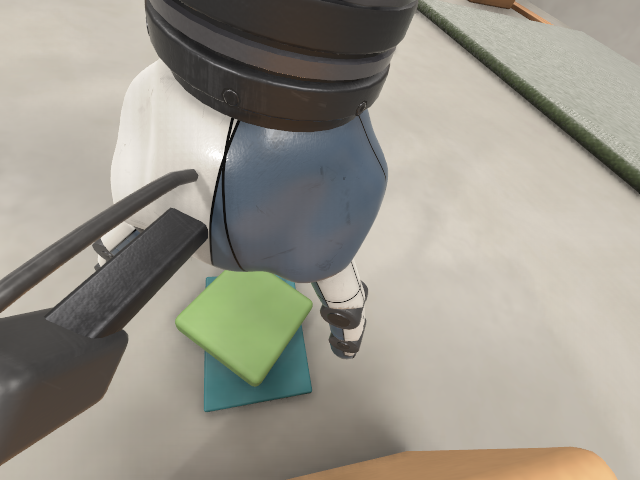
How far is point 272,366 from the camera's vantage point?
0.26 metres

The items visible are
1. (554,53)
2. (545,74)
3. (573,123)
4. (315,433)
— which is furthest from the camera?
(554,53)

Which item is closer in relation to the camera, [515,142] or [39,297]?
[39,297]

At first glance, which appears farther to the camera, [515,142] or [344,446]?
[515,142]

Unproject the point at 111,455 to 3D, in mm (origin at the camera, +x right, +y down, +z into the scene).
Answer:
(-146, 151, 209)

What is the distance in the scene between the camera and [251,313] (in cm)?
26.5

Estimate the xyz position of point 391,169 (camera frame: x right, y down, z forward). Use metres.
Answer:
(0.118, -0.116, 0.491)

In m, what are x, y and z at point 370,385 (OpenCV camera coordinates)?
(0.048, 0.138, 0.283)

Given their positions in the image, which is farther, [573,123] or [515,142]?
[573,123]

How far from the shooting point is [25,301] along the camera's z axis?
248 mm

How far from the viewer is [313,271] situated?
10.1 centimetres

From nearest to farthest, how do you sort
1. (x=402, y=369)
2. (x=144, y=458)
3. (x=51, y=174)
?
(x=144, y=458), (x=402, y=369), (x=51, y=174)

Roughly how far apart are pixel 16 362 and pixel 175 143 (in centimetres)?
5.0

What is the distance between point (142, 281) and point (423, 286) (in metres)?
0.35

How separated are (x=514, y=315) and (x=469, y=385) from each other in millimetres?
129

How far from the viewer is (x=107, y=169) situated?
1.130 feet

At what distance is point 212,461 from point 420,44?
42.42 inches

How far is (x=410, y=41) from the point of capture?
34.83 inches

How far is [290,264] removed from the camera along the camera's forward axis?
9.7 cm

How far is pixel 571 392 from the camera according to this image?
0.34 metres

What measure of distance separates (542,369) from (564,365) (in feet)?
0.12

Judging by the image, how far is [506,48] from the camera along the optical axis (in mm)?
993

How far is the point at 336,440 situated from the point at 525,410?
20.9 cm
